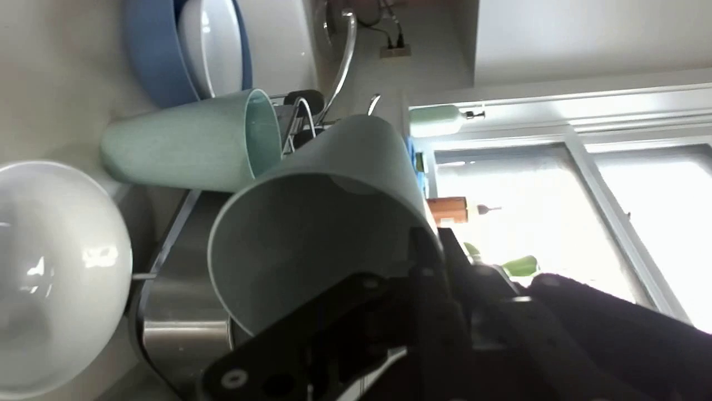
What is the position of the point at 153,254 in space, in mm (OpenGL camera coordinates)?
(-183, -46, -365)

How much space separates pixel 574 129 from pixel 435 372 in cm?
131.3

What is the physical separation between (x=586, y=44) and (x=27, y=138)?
1352 mm

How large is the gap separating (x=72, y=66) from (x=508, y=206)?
99.9 cm

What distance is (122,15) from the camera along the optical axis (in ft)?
1.159

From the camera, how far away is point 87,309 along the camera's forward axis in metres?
0.286

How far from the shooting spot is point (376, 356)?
0.396 ft

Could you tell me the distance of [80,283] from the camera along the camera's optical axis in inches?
11.28

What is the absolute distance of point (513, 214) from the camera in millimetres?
1065

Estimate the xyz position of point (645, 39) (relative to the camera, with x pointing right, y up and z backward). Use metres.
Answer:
(0.824, 0.470, -1.175)

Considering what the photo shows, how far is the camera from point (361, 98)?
135.4cm

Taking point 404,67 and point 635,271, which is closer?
point 635,271

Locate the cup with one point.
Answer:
(373, 150)

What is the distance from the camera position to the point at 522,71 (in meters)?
1.265

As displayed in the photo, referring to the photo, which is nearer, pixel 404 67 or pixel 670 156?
pixel 670 156

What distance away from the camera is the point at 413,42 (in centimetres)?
163.8

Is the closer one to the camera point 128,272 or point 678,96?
point 128,272

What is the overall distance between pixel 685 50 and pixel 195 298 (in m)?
1.472
